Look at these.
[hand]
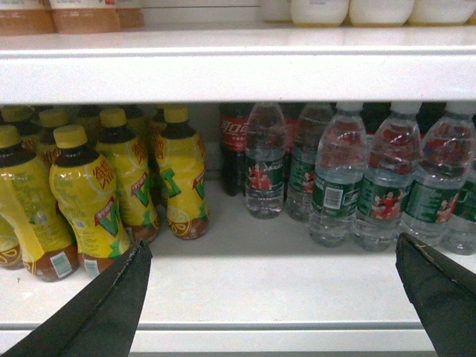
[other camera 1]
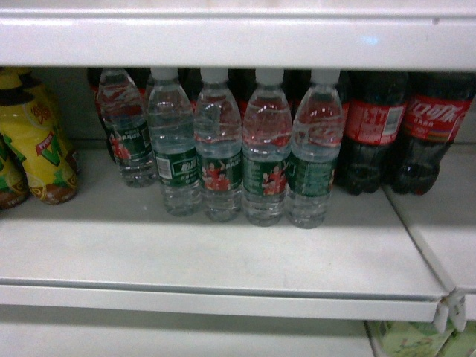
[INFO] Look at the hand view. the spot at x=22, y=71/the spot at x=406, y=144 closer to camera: The spot at x=22, y=71.
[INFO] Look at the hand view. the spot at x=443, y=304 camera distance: 0.080 m.
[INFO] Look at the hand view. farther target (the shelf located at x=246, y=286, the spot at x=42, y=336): The shelf located at x=246, y=286.
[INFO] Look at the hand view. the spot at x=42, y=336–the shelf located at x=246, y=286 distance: 0.348 m.
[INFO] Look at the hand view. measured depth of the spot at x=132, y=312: 0.085 m.
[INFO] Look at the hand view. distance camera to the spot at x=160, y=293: 0.379 m.
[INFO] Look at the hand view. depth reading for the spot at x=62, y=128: 0.314 m.
